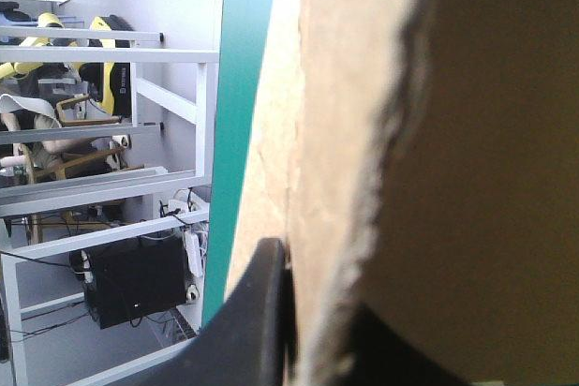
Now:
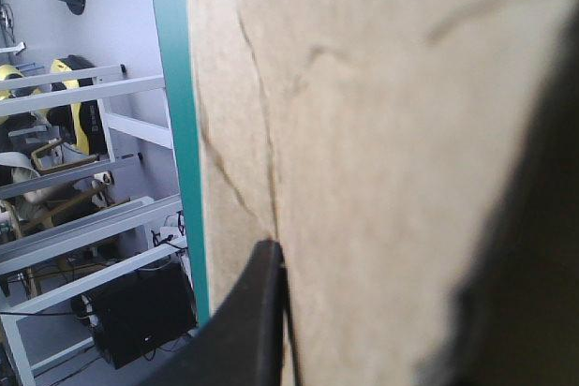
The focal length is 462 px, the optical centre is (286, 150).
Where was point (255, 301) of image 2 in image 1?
on the gripper
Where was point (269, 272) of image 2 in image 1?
on the gripper
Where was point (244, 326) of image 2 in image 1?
on the gripper
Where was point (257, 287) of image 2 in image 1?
on the gripper
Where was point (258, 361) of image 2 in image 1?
on the gripper
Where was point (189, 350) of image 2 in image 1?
on the gripper
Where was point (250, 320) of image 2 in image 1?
on the gripper
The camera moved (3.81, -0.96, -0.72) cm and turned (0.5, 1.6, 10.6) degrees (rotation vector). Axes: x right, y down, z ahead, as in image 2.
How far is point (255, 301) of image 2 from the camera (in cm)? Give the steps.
In image 1: it moves with the camera, so can't triangulate
Depth ≈ 8.5 cm
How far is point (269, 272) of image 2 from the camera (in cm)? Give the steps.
In image 1: it moves with the camera, so can't triangulate
Depth ≈ 9.6 cm
